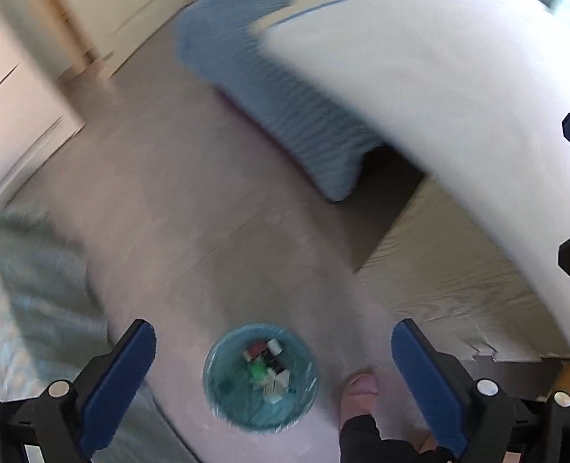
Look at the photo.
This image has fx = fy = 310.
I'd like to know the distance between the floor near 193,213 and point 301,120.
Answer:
20 inches
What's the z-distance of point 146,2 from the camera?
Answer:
49 inches
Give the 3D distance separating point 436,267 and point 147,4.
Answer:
73 inches
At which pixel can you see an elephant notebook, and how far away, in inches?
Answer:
Not in the image
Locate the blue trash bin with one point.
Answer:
259,379
